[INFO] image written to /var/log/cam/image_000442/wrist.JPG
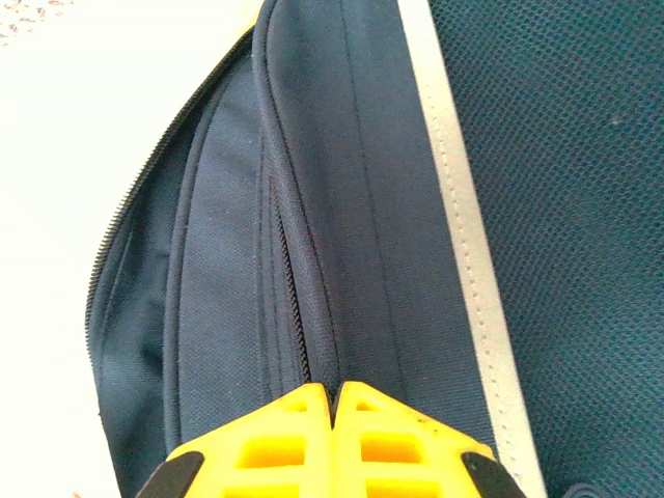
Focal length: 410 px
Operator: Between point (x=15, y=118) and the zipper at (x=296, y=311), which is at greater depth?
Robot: Point (x=15, y=118).
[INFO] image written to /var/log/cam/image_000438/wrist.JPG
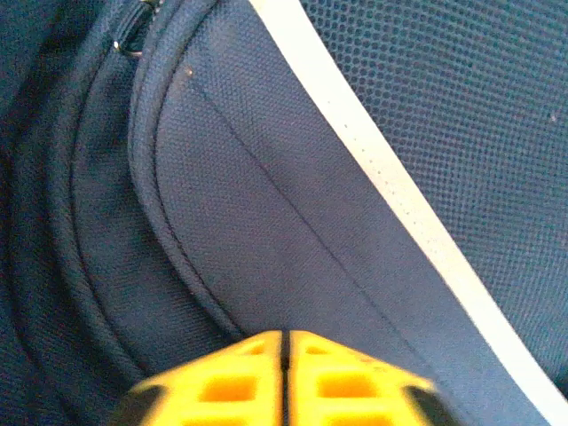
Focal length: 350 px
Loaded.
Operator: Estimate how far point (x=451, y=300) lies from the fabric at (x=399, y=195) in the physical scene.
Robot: ~1.5 inches
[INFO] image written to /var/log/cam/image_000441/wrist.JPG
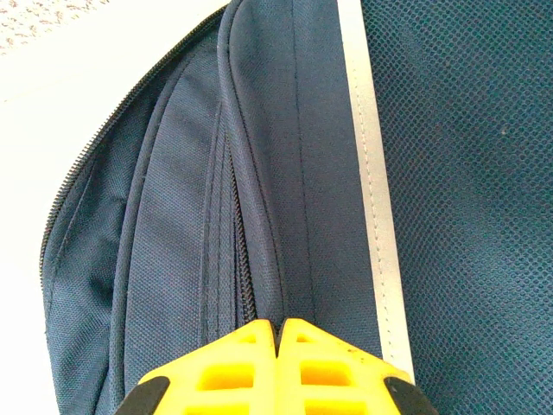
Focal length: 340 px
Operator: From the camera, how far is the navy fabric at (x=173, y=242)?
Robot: About 5.0 inches from the camera.
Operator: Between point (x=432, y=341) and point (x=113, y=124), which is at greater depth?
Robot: Point (x=113, y=124) sits farther back.
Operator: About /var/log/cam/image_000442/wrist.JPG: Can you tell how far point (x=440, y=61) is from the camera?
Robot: Point (x=440, y=61) sits about 4.8 inches away.
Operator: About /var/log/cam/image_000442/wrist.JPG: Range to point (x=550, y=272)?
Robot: I'd estimate 4.4 inches.
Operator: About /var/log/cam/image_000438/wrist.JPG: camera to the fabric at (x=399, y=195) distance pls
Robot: Its depth is about 3.7 inches.
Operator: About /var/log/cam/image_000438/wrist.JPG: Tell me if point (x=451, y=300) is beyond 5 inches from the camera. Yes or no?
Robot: no
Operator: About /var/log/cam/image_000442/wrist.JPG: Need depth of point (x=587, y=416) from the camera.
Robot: It's about 4.3 inches away.
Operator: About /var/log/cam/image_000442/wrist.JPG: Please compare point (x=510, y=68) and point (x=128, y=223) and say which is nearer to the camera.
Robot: It looks like point (x=510, y=68) is nearer.
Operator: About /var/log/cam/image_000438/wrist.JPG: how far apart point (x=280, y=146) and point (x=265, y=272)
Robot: About 1.3 inches.
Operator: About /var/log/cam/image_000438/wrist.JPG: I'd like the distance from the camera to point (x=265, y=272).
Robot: Around 3.7 inches.
